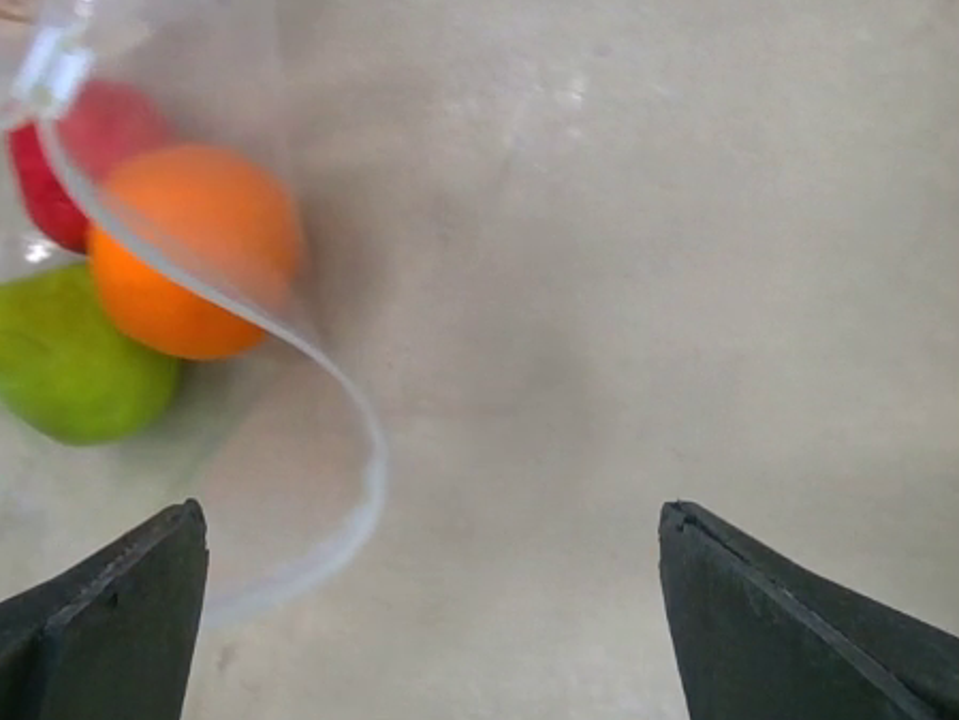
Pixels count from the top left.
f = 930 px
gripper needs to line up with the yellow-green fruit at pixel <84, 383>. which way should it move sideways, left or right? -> left
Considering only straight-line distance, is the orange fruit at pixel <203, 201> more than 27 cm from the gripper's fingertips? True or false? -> False.
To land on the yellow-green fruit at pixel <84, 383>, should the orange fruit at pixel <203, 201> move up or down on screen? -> down
